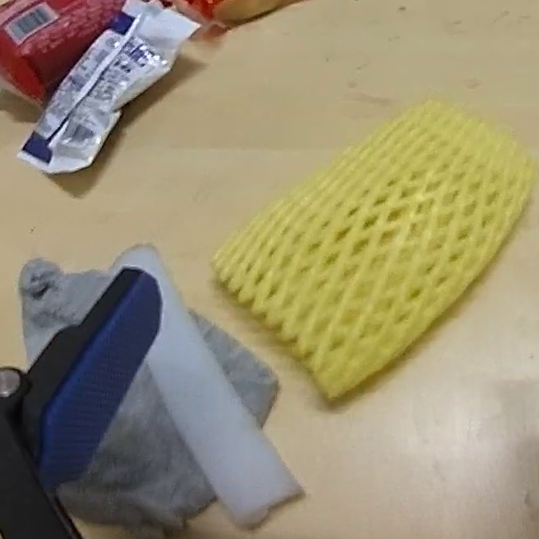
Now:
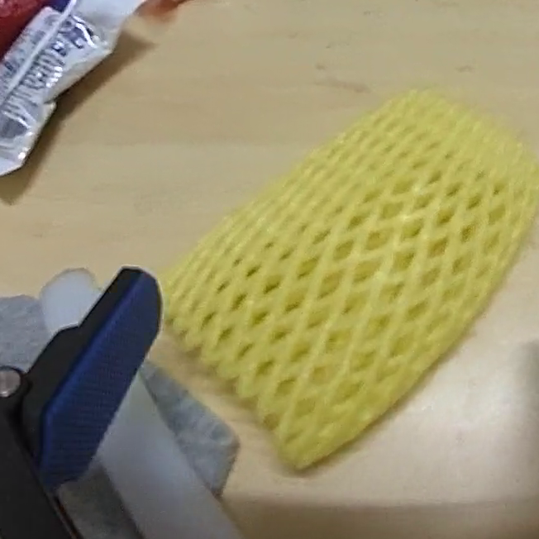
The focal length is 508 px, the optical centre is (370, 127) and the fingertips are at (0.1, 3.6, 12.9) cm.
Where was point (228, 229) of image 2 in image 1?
[278, 207]
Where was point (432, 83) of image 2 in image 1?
[445, 96]
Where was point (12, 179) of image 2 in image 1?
[80, 176]
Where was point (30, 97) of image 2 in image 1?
[98, 106]
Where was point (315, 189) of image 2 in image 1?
[348, 176]
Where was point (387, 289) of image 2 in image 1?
[404, 251]
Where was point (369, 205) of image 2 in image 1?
[391, 188]
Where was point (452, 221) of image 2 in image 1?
[457, 201]
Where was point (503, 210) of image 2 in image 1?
[498, 193]
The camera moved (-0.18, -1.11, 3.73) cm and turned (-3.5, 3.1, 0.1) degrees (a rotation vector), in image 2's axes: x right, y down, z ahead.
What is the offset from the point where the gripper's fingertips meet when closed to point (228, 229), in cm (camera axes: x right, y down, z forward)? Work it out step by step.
Match in image 1: (278, 207)
Lens distortion: small
Without the rotation = (278, 207) rotated by (3.5, -3.1, -0.1) degrees = (250, 176)
Parallax in y = 176 - 229 = -53 px
Pixels from centre = 176 - 127 = 49 px
Depth = (focal length * move down - pixels from centre * move ahead) / parallax = (508 * (-1.11) - 49 * 3.73) / (-53) = (-563.88 - 182.77) / (-53) = -746.65 / (-53) = 14.1 cm
Right of the camera ≈ -4.1 cm
Down from the camera ≈ 2.9 cm
Offset = (right, down, depth) - fingertips = (-4.1, 2.9, 14.1) - (0.1, 3.6, 12.9) = (-4.2, -0.7, 1.2) cm
Between the fingers? maybe
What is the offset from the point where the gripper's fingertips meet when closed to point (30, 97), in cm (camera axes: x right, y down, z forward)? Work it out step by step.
Match in image 1: (98, 106)
Lens distortion: too large to triangulate
Depth ≈ 18.6 cm
Right of the camera ≈ -14.9 cm
Down from the camera ≈ -1.3 cm
Offset = (right, down, depth) - fingertips = (-14.9, -1.3, 18.6) - (0.1, 3.6, 12.9) = (-15.0, -4.9, 5.7) cm
Between the fingers? no
